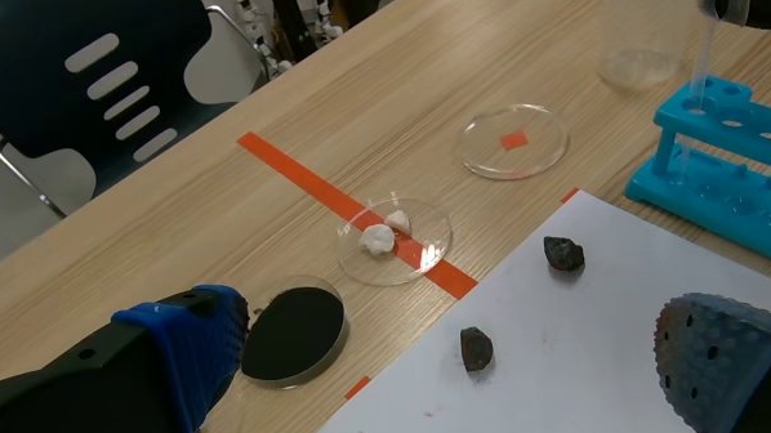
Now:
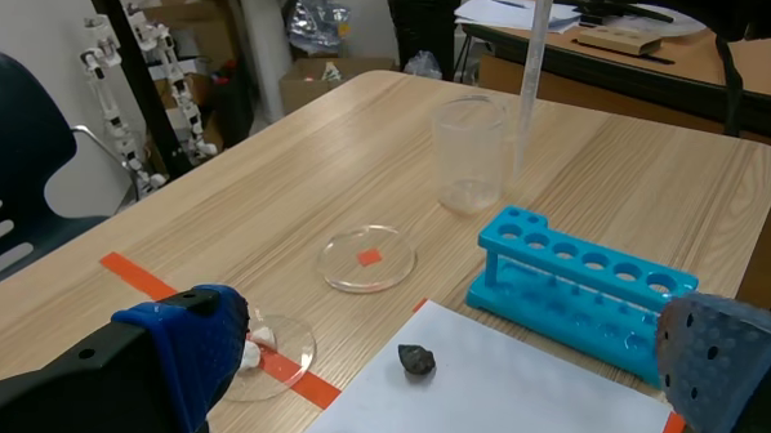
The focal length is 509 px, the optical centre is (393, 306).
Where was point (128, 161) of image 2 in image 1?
[258, 45]
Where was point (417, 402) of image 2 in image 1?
[561, 300]
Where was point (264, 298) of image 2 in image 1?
[399, 181]
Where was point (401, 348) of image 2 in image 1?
[547, 241]
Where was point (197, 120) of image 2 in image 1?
[324, 0]
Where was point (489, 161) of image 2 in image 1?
[673, 21]
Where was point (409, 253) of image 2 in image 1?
[560, 136]
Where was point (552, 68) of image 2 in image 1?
out of view
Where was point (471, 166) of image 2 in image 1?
[648, 28]
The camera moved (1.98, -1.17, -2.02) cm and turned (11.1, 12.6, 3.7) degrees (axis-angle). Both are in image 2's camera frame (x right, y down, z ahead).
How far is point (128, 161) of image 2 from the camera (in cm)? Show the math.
Match in image 1: (258, 45)
Lens distortion: small
With the camera's turn undone = (258, 45) rotated by (-11.1, -12.6, -3.7) degrees = (130, 156)
Parallax in y = 156 - 161 = -5 px, too small to triangulate
Depth by eye ≈ 176.2 cm
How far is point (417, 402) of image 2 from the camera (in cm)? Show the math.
Match in image 1: (561, 300)
Lens distortion: small
With the camera's turn undone = (561, 300) rotated by (-11.1, -12.6, -3.7) degrees = (447, 391)
Parallax in x = 447 - 417 = 30 px
Pixels from centre = 447 - 393 = 54 px
Depth = (focal length · move right - pixels from centre · move ahead) / parallax = (509 · 1.98 - 54 · (-2.02)) / 30 = (1007.82 - (-109.08)) / 30 = 1116.9 / 30 = 37.2 cm
